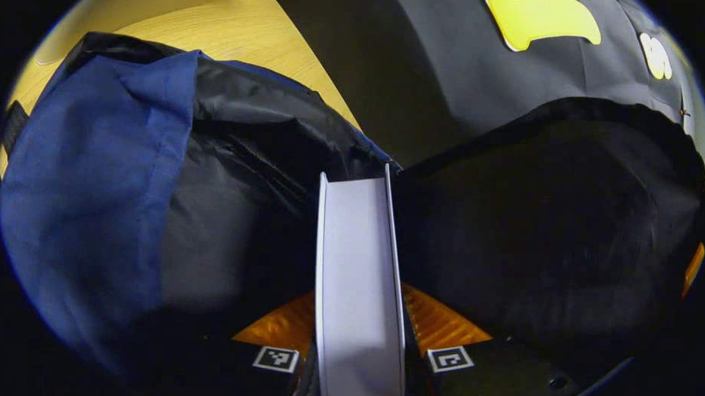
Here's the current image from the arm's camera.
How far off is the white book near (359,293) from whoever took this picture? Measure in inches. 4.0 inches.
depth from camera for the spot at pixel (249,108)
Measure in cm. 12.2 centimetres.
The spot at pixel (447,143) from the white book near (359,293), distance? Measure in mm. 410 millimetres.
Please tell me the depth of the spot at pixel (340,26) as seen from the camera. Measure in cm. 29.5 centimetres.
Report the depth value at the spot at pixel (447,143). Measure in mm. 430 millimetres.
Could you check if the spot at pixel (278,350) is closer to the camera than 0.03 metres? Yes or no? No.
